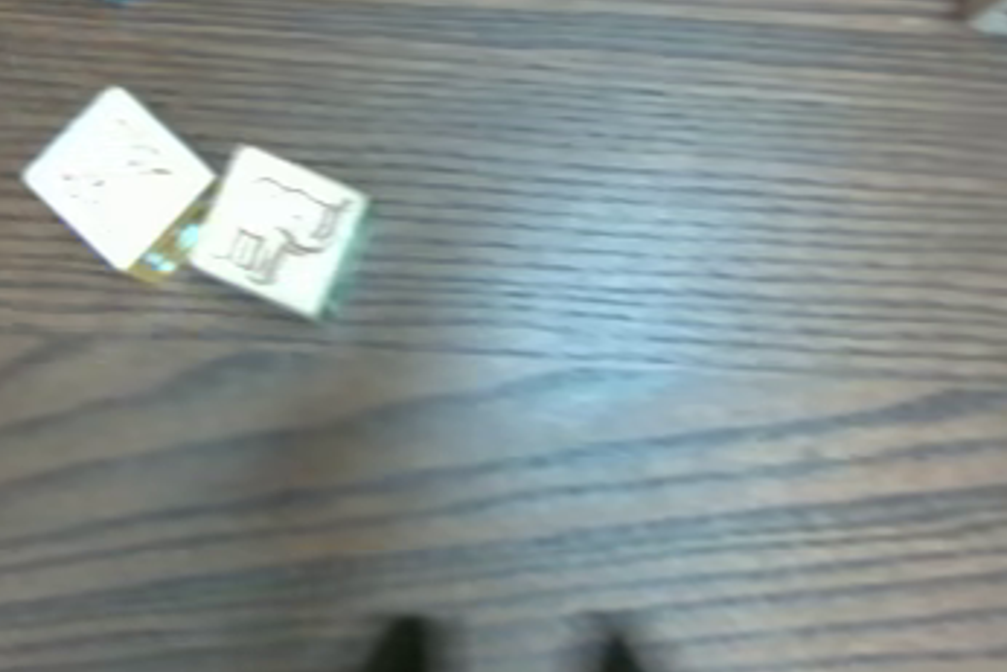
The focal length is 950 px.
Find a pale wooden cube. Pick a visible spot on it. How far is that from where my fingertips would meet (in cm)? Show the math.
Where the fingertips would meet: at (470, 666), depth ≈ 9.5 cm
Pale wooden cube: at (117, 178), depth ≈ 20.6 cm
Ahead = object depth − fingertip depth = 20.6 − 9.5 = 11.1 cm
Right of the fingertips ≈ -7.8 cm
Down from the fingertips ≈ -6.7 cm
Straight-line distance = √(ahead² + right² + down²) = √(11.1² + (-7.8)² + (-6.7)²) = 15.1 cm
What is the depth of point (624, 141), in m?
0.244
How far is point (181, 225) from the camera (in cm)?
21.2
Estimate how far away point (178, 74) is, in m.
0.239
